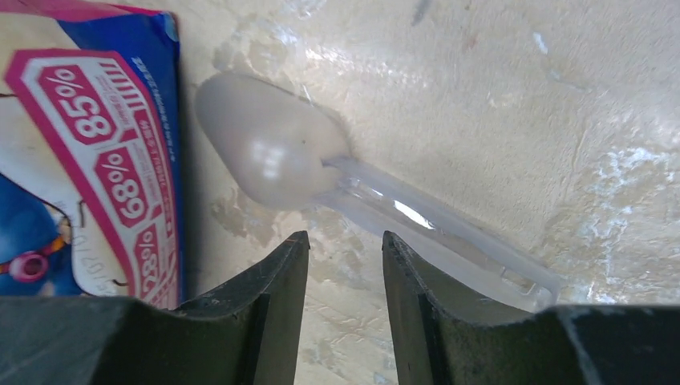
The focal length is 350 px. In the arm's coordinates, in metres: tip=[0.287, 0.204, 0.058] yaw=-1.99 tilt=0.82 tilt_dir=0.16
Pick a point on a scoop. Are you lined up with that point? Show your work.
Scoop: pixel (277, 136)
Spot straight below the gripper: (389, 232)
Error right in the picture ≈ -0.048 m
Error up in the picture ≈ 0.052 m
Picture right, in the arm's axes = (cos(yaw), sin(yaw)) = (cos(-1.99), sin(-1.99)) = (-0.407, -0.913)
Picture up, in the arm's axes = (-sin(yaw), cos(yaw)) = (0.913, -0.407)
Move = error right × picture right + error up × picture up = -0.048 × (-0.407, -0.913) + 0.052 × (0.913, -0.407) = (0.067, 0.023) m
Goal = tip + move = (0.287, 0.204) + (0.067, 0.023) = (0.354, 0.227) m
Distance to move = √(0.067² + 0.023²) = 0.071 m
Lined up (within 0.02 m)? 0.071 ≥ 0.02, so no
